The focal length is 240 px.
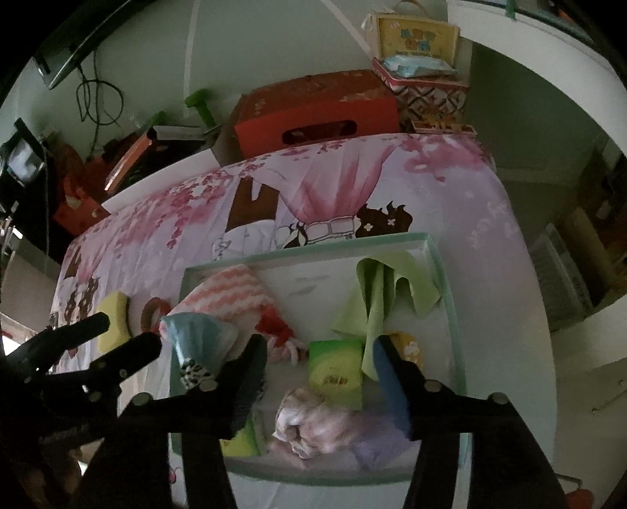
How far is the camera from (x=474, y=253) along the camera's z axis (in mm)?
235

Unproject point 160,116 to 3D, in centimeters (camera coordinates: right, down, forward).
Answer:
(-46.2, -46.9, 47.6)

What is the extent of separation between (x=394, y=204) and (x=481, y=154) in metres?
0.211

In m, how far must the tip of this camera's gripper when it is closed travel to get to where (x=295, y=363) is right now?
0.086

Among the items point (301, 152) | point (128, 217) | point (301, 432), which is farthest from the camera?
point (128, 217)

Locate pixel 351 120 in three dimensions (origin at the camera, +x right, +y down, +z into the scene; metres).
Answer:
(0.066, -0.305, 0.400)

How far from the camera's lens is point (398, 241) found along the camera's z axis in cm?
23.9

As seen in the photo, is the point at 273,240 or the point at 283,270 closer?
the point at 283,270

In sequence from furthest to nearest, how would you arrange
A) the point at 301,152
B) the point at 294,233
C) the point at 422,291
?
the point at 301,152
the point at 294,233
the point at 422,291

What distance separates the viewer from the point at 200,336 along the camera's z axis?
19.9 centimetres

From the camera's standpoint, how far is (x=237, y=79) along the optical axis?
477 millimetres

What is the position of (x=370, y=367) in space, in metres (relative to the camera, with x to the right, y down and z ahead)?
(0.042, 0.074, 0.182)

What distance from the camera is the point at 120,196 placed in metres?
0.439

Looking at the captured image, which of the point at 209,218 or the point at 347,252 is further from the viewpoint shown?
the point at 209,218

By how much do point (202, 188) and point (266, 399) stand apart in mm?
370

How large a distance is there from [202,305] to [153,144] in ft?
1.290

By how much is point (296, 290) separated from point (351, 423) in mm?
146

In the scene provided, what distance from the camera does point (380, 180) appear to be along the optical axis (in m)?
0.305

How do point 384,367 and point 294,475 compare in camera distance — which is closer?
point 384,367

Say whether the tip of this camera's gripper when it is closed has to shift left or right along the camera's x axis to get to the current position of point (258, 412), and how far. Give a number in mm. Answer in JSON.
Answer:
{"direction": "left", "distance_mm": 59}

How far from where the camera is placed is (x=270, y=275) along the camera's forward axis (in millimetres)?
272

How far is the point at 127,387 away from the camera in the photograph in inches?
9.63

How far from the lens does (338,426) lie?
0.526ft

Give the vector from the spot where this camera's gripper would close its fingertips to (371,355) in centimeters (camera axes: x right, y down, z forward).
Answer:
(4.2, 2.8, 5.7)

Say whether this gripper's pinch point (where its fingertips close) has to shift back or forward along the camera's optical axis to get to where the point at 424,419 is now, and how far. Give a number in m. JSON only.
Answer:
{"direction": "back", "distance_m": 0.069}

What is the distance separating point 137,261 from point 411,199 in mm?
455

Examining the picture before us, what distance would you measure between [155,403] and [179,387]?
8.10 inches
